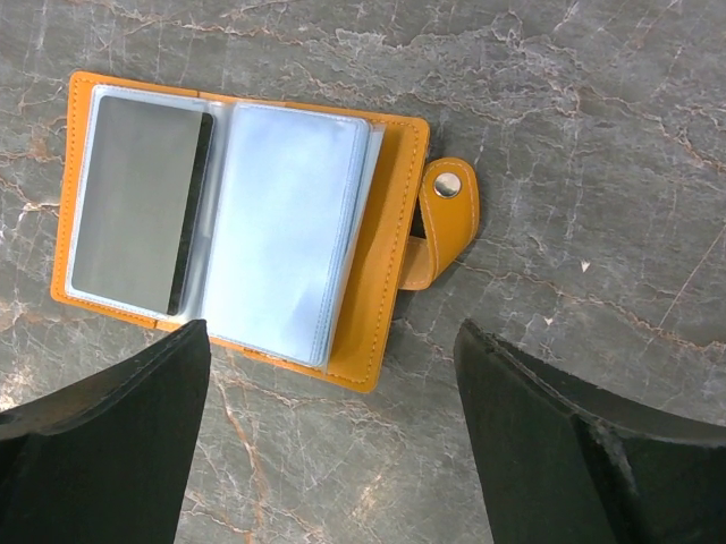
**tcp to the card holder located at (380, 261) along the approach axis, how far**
0.035 meters

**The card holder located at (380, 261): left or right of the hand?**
Right

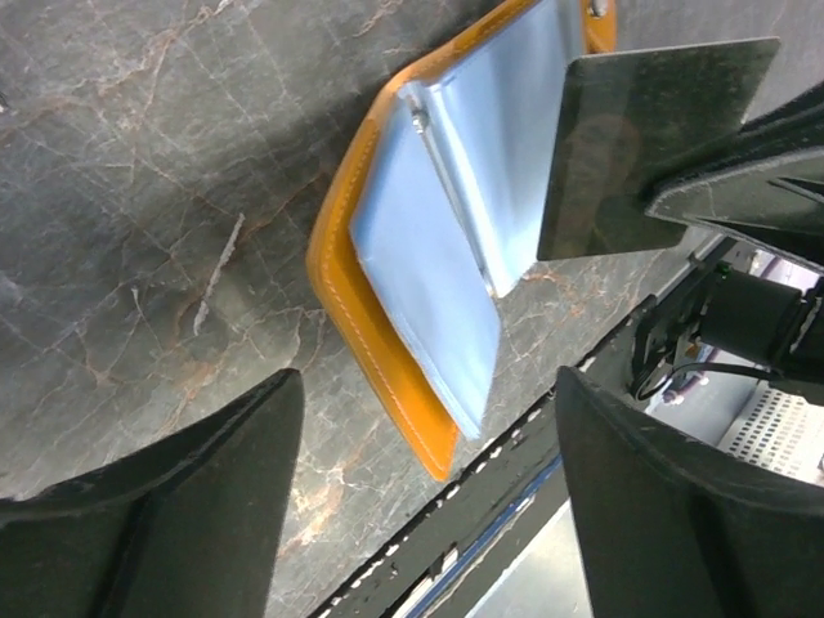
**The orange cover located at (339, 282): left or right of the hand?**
Left

